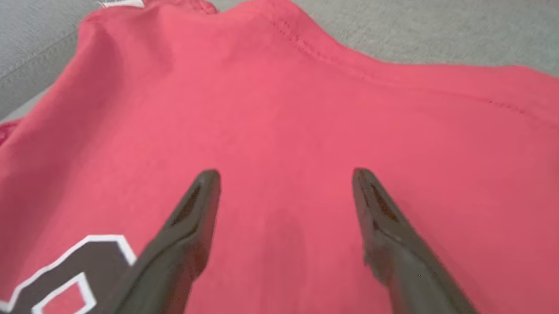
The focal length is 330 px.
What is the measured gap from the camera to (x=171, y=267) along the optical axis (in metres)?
0.08

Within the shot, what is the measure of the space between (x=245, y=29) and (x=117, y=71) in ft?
0.26

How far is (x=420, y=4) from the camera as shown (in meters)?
0.21

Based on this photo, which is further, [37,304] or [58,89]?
[58,89]

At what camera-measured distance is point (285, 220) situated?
0.425ft

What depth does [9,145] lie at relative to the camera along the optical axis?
149 mm

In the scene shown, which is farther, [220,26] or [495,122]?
[220,26]

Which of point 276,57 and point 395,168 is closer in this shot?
point 395,168

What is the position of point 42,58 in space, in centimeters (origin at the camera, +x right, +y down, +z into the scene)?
(-24.8, -10.3, 34.5)

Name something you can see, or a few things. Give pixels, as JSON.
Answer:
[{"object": "small white tag", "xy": [126, 2]}]

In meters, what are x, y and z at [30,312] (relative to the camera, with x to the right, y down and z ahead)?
(-0.093, 0.059, 0.123)

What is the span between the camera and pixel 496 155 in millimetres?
121

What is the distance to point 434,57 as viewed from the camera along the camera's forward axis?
0.18 metres

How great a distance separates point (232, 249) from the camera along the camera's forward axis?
0.415ft

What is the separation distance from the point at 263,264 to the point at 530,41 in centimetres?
19.1

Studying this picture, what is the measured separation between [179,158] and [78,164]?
52 millimetres

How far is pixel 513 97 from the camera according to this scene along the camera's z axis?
0.13 metres

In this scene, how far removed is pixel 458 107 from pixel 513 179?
40mm
